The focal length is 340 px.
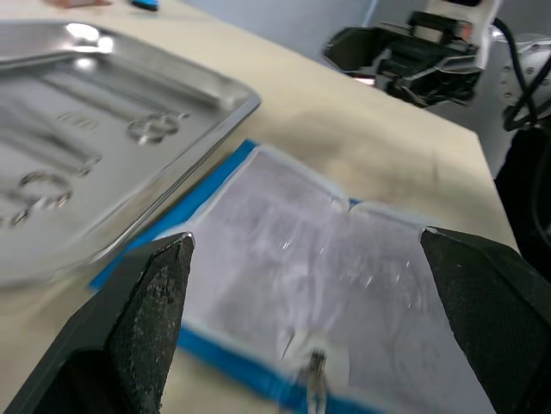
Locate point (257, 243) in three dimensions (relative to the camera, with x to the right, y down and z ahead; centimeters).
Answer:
(-1.1, 2.1, 19.3)

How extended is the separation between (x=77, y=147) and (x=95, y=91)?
9.6cm

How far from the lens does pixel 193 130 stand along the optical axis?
0.29 meters

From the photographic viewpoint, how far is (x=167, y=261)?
8.1 cm

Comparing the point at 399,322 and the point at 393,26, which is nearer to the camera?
the point at 399,322

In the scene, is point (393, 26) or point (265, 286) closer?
point (265, 286)

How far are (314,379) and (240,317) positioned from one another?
0.04 meters

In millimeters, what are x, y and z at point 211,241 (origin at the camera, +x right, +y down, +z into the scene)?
(-35, 19, 185)

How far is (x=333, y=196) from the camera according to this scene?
0.26m

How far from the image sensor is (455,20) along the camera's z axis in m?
0.24

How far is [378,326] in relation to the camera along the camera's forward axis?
167 millimetres

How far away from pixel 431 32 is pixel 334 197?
135mm

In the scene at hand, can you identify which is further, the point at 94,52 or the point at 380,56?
the point at 94,52

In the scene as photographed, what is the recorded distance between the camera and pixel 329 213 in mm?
240

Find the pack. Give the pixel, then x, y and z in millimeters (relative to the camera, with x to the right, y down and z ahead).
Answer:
(326, 285), at (26, 42, 181)

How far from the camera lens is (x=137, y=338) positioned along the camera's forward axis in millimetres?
63

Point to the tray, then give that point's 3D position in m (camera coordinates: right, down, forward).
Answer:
[103, 129], at (-0.130, -0.058, 0.255)

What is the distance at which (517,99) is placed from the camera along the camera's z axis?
0.30m

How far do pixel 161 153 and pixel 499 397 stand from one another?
232mm
